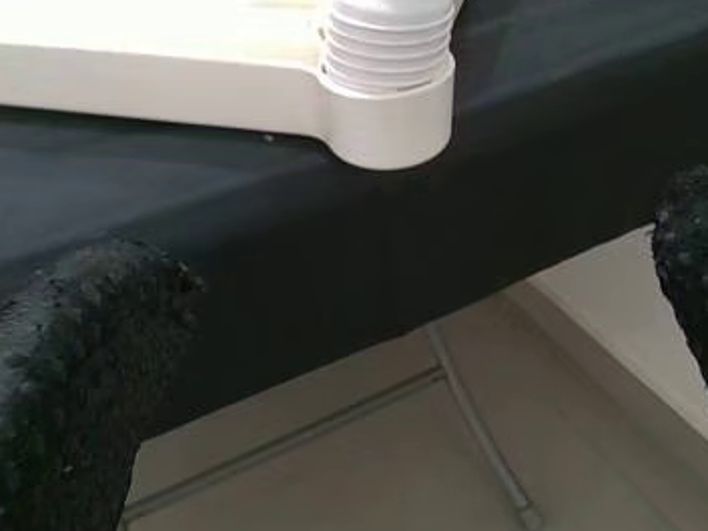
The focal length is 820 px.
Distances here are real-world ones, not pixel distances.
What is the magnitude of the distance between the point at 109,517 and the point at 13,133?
0.315 meters

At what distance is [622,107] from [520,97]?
0.062 m

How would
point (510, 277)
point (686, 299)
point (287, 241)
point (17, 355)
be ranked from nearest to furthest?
1. point (17, 355)
2. point (686, 299)
3. point (287, 241)
4. point (510, 277)

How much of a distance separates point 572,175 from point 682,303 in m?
0.306

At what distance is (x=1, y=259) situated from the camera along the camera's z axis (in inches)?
11.64

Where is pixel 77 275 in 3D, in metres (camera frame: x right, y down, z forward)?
(-0.027, 0.001, 0.082)

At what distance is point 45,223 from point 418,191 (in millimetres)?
149

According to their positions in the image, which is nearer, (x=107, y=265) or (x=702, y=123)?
(x=107, y=265)

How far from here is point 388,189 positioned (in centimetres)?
34.1

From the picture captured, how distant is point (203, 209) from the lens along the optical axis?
31.5 cm

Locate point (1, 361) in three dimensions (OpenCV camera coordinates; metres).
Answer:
(-0.029, 0.008, 0.069)

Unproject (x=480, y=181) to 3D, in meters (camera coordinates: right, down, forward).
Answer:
(0.057, -0.038, 0.362)

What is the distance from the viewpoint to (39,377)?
0.069m

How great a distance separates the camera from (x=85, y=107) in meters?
0.356

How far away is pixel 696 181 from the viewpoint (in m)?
0.095

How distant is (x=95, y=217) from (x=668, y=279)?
250 mm

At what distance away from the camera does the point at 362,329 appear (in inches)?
14.61

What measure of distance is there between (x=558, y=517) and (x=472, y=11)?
0.672 m

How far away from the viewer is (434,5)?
283mm

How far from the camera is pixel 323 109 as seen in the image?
1.035 feet

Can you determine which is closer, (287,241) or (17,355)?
(17,355)

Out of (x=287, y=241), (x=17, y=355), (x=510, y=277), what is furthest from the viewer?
(x=510, y=277)

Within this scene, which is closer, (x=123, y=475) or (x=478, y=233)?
(x=123, y=475)
